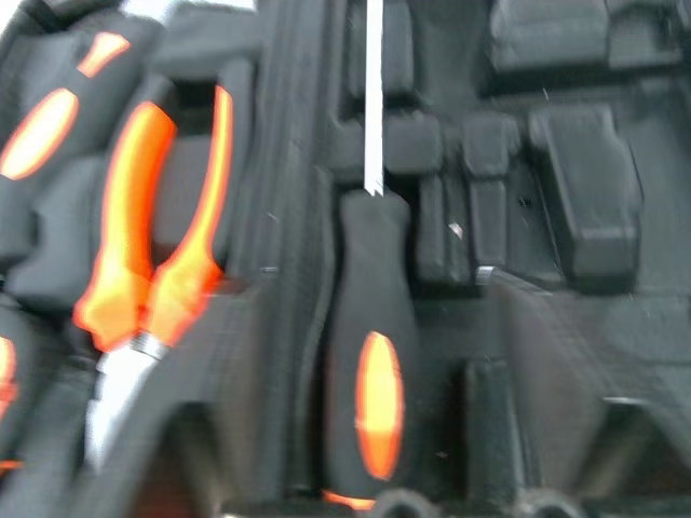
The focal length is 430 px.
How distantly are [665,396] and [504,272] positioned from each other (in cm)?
5.2

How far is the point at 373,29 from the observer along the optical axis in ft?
0.506

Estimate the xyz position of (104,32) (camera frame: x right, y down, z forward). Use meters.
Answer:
(-0.096, -0.092, 0.170)

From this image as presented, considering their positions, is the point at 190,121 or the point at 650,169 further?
the point at 190,121

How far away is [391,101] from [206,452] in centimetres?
12.0

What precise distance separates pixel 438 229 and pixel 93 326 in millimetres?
100

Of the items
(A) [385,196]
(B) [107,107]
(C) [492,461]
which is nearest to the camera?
(C) [492,461]

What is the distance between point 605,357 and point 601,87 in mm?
105

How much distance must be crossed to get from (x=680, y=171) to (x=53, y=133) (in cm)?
20.2

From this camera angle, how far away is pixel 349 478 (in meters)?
0.097

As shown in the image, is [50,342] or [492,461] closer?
[492,461]

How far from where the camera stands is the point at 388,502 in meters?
0.058

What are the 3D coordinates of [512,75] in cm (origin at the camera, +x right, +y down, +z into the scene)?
(5.5, -6.1, 13.7)

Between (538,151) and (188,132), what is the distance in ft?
0.384

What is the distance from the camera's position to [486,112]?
0.468 feet

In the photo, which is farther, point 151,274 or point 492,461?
point 151,274

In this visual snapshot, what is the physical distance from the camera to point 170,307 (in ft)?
0.375

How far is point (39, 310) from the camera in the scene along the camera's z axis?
129 millimetres

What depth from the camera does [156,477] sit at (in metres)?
0.061

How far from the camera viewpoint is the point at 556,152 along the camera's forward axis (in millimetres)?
117

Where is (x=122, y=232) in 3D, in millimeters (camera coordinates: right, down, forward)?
(-67, -9, 129)

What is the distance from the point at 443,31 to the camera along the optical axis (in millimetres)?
151

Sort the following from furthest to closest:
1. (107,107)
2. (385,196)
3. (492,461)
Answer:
(107,107) → (385,196) → (492,461)
